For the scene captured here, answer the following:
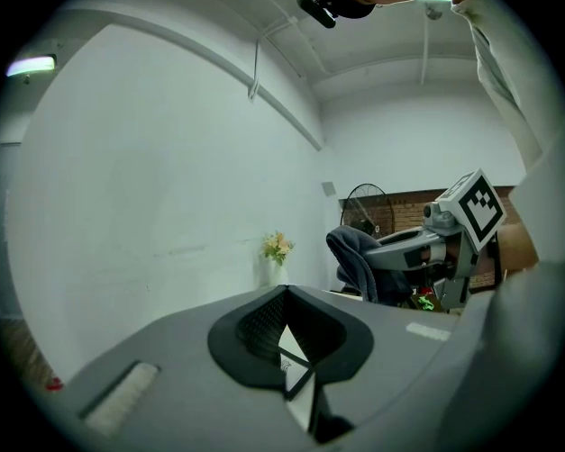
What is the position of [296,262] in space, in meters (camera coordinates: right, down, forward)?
(0.120, 0.305, 1.108)

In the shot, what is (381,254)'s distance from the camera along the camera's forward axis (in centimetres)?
14.1

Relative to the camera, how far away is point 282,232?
0.956 m

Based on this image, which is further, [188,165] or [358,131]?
[358,131]

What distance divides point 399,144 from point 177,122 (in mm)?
2148

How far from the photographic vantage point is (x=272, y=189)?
89.2 centimetres

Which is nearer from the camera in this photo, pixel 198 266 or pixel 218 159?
pixel 198 266

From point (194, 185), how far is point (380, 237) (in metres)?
1.401

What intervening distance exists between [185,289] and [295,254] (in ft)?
2.650

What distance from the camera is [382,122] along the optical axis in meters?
1.286

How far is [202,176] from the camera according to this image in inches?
20.22

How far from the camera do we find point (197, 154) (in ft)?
1.606

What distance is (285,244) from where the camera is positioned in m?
0.688

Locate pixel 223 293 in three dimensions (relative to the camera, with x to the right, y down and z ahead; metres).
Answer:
(-0.269, 0.310, 0.564)

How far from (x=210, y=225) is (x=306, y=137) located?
1.478 m

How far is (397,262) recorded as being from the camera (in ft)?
0.418

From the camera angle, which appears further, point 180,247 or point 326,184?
point 326,184

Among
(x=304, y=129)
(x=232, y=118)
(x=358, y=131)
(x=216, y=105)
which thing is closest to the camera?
(x=216, y=105)

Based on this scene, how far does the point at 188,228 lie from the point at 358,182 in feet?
6.026

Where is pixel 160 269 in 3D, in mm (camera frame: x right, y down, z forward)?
(-425, 155, 372)

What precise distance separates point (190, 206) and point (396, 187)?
1981 millimetres

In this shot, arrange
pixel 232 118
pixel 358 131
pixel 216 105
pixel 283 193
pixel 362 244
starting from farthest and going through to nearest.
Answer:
pixel 358 131 → pixel 283 193 → pixel 232 118 → pixel 216 105 → pixel 362 244

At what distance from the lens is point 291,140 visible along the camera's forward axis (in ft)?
3.735
